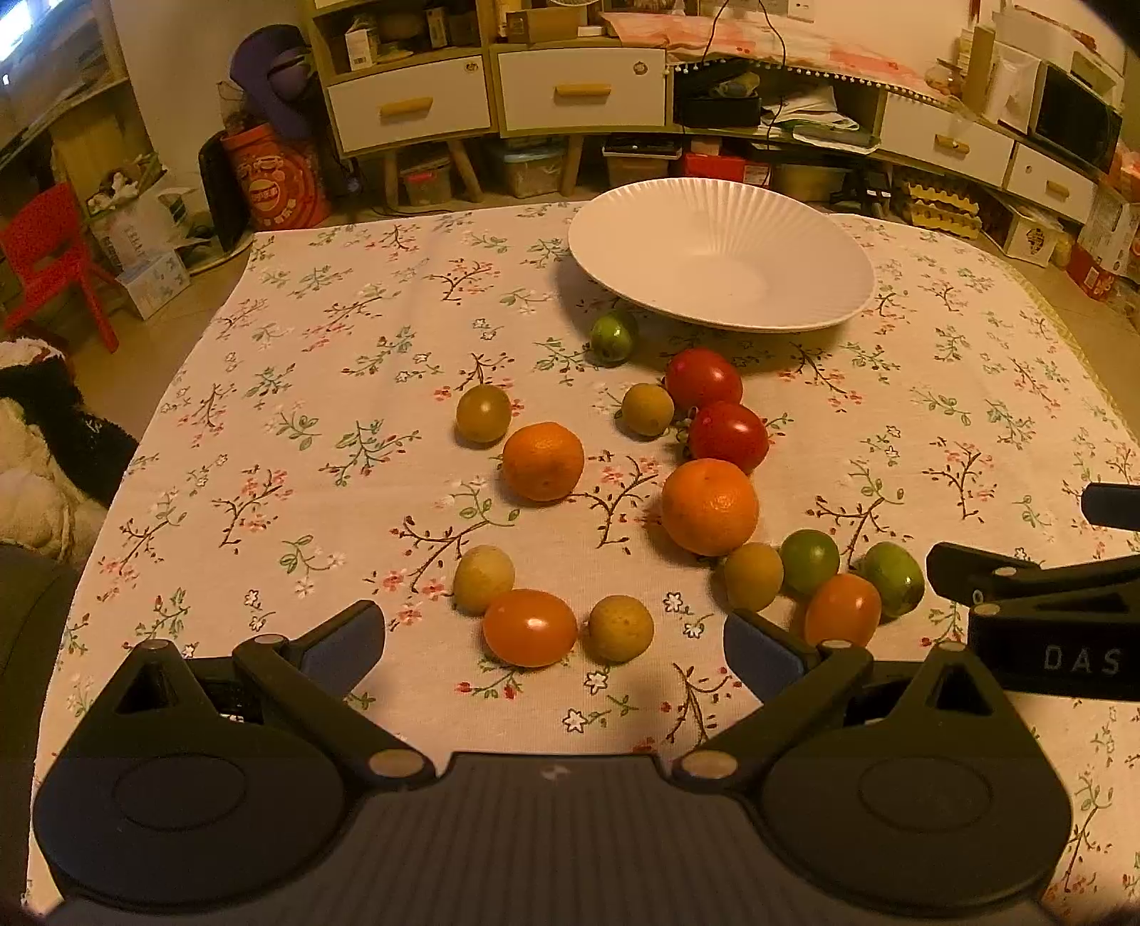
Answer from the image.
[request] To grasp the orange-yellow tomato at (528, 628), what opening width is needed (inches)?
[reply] 1.4
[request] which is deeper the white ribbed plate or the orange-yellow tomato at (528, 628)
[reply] white ribbed plate
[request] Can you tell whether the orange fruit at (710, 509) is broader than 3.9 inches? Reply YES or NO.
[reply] NO
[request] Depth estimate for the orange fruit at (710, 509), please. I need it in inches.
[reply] 8.1
